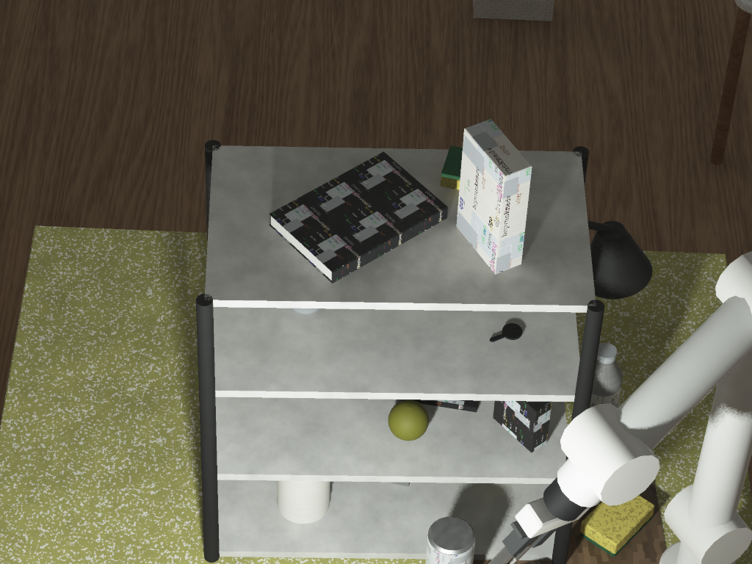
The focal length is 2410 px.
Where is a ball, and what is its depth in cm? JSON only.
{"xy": [408, 420], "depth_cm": 332.2}
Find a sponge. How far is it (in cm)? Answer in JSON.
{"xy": [616, 523], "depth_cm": 347.3}
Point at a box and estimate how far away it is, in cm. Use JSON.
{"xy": [493, 196], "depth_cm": 302.3}
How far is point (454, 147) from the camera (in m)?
3.226
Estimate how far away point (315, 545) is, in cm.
345.1
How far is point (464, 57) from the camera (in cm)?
540.3
